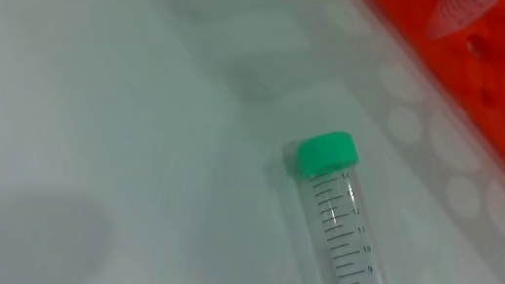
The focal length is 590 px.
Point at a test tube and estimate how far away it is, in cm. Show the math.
Pixel: (339, 228)
Edges: (313, 238), (368, 226)
Span in pixels = sqrt((368 - 313)**2 + (238 - 226)**2) = 56 px
Actual span ~ 2.0 cm
Distance from the camera = focal length * actual span / span in pixels = 590 * 2.0 / 56 = 21.1 cm
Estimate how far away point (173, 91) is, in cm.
21.1
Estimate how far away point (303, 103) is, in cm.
23.0
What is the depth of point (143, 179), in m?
0.19
